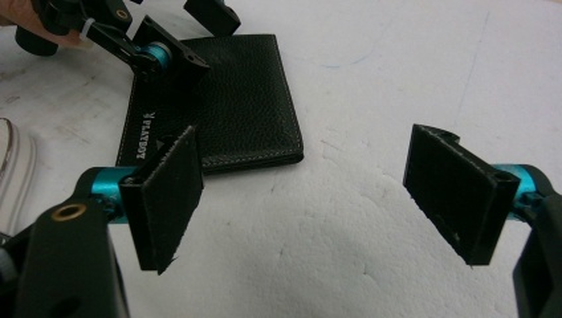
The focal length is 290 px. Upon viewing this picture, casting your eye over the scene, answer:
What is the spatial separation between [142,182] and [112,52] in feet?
0.38

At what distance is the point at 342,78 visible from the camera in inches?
7.82

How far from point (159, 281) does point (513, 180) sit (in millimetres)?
129

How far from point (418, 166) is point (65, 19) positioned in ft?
0.57

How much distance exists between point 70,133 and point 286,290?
6.17 inches

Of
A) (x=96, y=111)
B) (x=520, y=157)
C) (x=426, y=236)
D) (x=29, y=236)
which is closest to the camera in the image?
(x=29, y=236)

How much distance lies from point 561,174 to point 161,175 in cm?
19.0

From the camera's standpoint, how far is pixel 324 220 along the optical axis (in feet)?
0.46

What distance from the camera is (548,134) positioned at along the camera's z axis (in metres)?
0.16

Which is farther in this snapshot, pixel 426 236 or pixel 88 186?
pixel 426 236

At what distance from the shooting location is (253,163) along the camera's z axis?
0.15 metres

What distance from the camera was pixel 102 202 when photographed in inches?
2.88

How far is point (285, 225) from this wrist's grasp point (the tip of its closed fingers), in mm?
37

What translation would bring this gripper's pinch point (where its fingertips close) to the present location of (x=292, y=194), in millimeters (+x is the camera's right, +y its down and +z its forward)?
(-3, 12, 36)

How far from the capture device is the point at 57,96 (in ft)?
0.63

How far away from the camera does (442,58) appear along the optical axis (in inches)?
8.15

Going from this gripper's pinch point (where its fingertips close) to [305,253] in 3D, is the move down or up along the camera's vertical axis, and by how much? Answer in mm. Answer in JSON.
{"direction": "down", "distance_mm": 36}

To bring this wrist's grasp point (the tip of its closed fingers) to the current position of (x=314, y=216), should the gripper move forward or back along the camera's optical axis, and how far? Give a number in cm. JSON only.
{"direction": "forward", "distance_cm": 2.8}

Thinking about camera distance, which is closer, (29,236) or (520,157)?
(29,236)

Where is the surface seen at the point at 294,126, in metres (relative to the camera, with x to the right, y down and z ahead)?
(0.008, -0.018, 0.158)

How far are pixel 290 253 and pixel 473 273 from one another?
79 millimetres

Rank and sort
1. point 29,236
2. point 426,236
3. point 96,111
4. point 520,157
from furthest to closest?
point 96,111 → point 520,157 → point 426,236 → point 29,236

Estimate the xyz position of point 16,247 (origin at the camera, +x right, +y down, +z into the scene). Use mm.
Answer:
(-56, 19, 61)

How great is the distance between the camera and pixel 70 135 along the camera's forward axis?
172 mm

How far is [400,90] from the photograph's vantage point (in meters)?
0.19

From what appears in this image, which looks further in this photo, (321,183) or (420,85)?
(420,85)

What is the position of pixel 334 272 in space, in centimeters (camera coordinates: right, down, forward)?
(2.3, 4.9, 12.5)
